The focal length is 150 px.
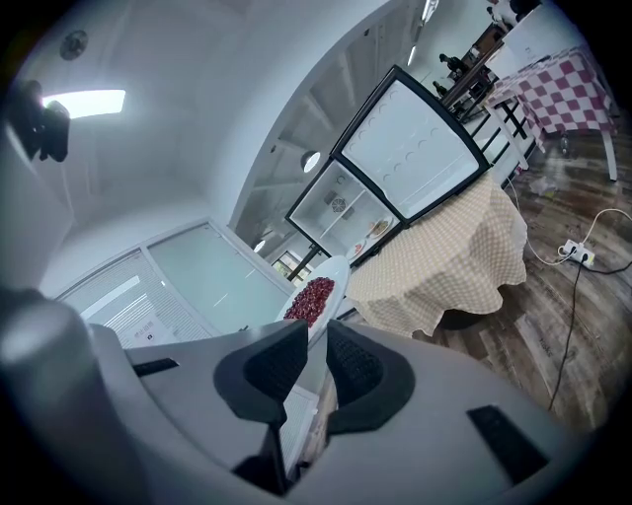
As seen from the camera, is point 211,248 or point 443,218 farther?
point 211,248

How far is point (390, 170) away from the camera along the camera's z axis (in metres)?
0.50

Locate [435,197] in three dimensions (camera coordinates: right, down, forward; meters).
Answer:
(0.425, -0.186, 0.442)

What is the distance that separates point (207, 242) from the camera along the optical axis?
1684 millimetres

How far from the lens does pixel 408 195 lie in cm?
51.7

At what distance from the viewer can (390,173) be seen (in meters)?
0.51

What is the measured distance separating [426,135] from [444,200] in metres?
0.24

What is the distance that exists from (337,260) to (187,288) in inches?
68.07

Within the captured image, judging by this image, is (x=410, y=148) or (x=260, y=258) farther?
(x=260, y=258)

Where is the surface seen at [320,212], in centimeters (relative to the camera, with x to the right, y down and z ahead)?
(1.5, -23.6, 94.5)

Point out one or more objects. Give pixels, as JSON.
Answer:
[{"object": "plate", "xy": [335, 270]}]

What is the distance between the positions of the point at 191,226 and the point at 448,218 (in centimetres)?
243.6

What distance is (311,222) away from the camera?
2.974 ft

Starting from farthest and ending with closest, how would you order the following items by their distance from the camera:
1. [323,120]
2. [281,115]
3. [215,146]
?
[323,120]
[215,146]
[281,115]

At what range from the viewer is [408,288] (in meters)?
0.40

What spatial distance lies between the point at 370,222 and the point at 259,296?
58.71 inches

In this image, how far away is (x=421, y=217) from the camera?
580 mm

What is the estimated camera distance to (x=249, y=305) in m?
1.52
